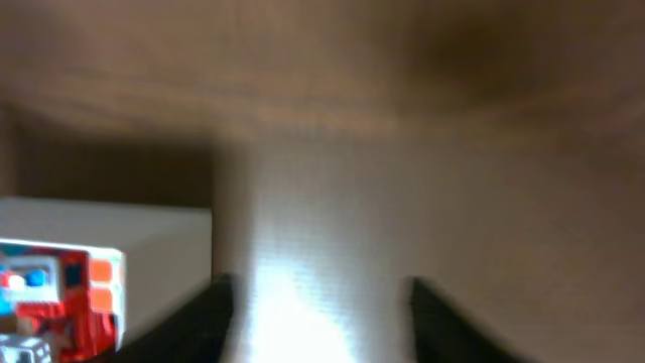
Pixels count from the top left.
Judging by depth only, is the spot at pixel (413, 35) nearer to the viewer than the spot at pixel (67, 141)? yes
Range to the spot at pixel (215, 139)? 25.5 centimetres
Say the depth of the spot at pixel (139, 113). 26.2 centimetres
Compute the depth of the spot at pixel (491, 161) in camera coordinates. 23.0 centimetres
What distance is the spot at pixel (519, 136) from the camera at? 22.6 centimetres
